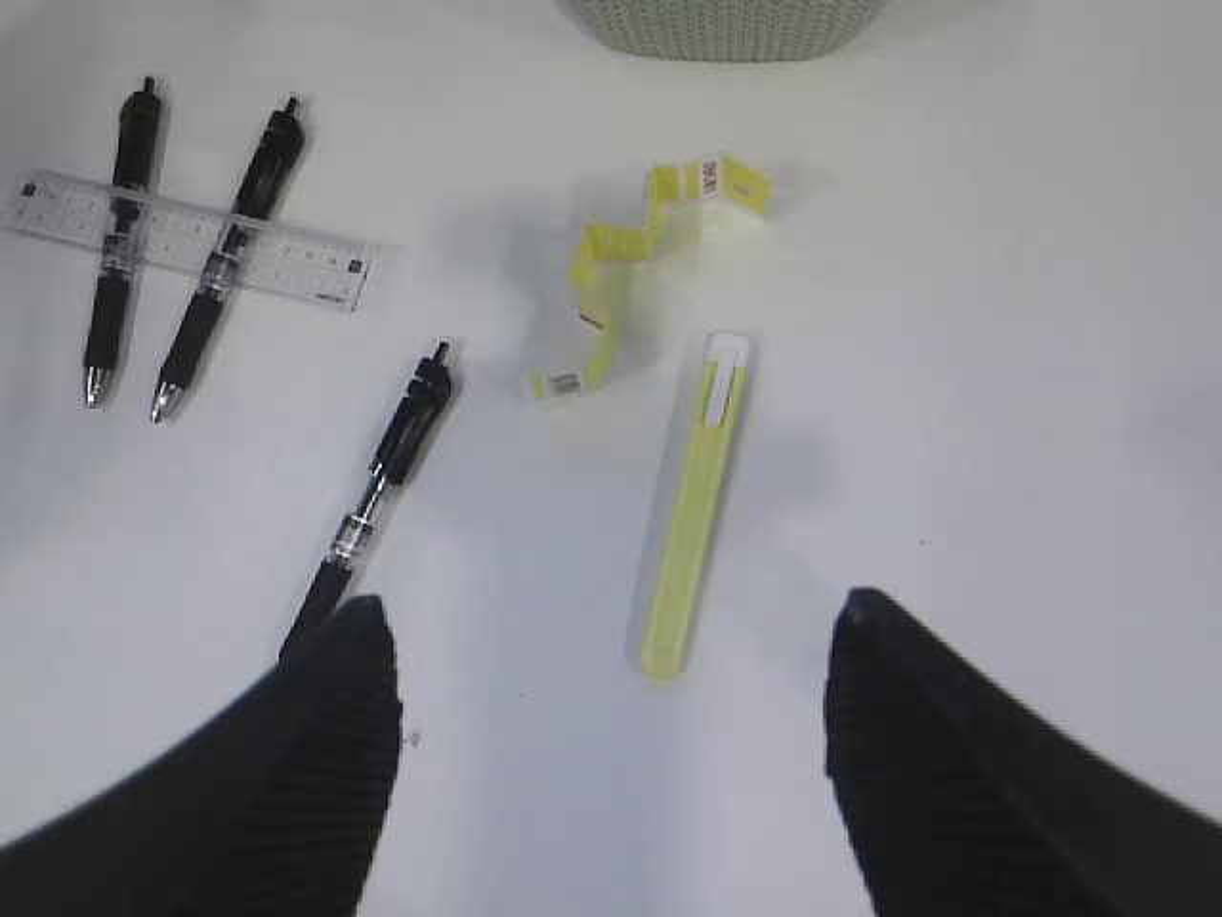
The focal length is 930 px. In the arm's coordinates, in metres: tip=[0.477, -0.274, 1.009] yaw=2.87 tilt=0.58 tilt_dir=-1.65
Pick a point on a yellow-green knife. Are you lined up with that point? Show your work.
Yellow-green knife: at (722, 381)
Where the gripper would land: (671, 575)
Gap right in the picture ≈ 0.021 m
Gap up in the picture ≈ 0.071 m
Picture right, in the arm's axes = (cos(yaw), sin(yaw)) = (cos(2.87), sin(2.87)) = (-0.963, 0.268)
Picture up, in the arm's axes = (-sin(yaw), cos(yaw)) = (-0.268, -0.963)
Move = gap right × picture right + gap up × picture up = 0.021 × (-0.963, 0.268) + 0.071 × (-0.268, -0.963) = (-0.039, -0.063) m
New position = tip + move = (0.477, -0.274) + (-0.039, -0.063) = (0.438, -0.337) m
Length of the move = √((-0.039)² + (-0.063)²) = 0.074 m
Lined up (within 0.02 m)? 0.074 ≥ 0.02, so no
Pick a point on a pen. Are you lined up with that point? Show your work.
Pen: at (281, 142)
Where the gripper would land: (671, 575)
Gap right in the picture ≈ -0.158 m
Gap up in the picture ≈ 0.180 m
Picture right, in the arm's axes = (cos(yaw), sin(yaw)) = (cos(2.87), sin(2.87)) = (-0.963, 0.268)
Picture up, in the arm's axes = (-sin(yaw), cos(yaw)) = (-0.268, -0.963)
Move = gap right × picture right + gap up × picture up = -0.158 × (-0.963, 0.268) + 0.180 × (-0.268, -0.963) = (0.104, -0.216) m
New position = tip + move = (0.477, -0.274) + (0.104, -0.216) = (0.581, -0.490) m
Length of the move = √(0.104² + (-0.216)²) = 0.240 m
Lined up (within 0.02 m)? 0.240 ≥ 0.02, so no
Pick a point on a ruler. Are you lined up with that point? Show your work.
Ruler: at (308, 266)
Where the gripper would land: (671, 575)
Gap right in the picture ≈ -0.143 m
Gap up in the picture ≈ 0.124 m
Picture right, in the arm's axes = (cos(yaw), sin(yaw)) = (cos(2.87), sin(2.87)) = (-0.963, 0.268)
Picture up, in the arm's axes = (-sin(yaw), cos(yaw)) = (-0.268, -0.963)
Move = gap right × picture right + gap up × picture up = -0.143 × (-0.963, 0.268) + 0.124 × (-0.268, -0.963) = (0.104, -0.158) m
New position = tip + move = (0.477, -0.274) + (0.104, -0.158) = (0.581, -0.432) m
Length of the move = √(0.104² + (-0.158)²) = 0.189 m
Lined up (within 0.02 m)? 0.189 ≥ 0.02, so no
